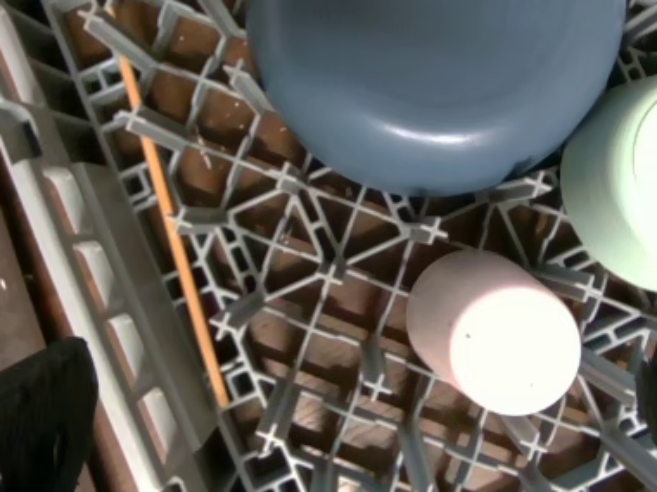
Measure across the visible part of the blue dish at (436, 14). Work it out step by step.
Real size ≈ 17.8 cm
Edges: (249, 32), (621, 32)
Apparent size = 621 - 249 = 372 px
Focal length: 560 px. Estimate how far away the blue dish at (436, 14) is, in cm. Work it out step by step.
Depth = focal length * real size / apparent size = 560 * 17.8 / 372 = 26.8 cm
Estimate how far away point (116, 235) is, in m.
0.30
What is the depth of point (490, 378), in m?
0.24
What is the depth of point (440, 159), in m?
0.26
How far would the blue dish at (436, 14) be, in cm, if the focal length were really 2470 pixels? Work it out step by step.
Depth = focal length * real size / apparent size = 2470 * 17.8 / 372 = 118.2 cm
